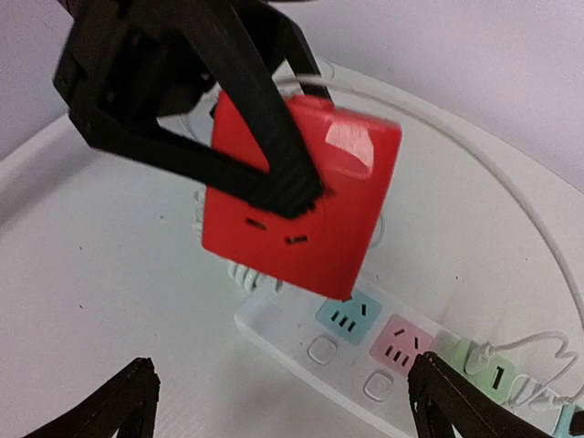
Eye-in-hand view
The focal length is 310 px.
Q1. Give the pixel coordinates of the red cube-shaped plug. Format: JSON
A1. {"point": [310, 210]}

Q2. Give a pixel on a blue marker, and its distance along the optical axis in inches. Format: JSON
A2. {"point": null, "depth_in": null}

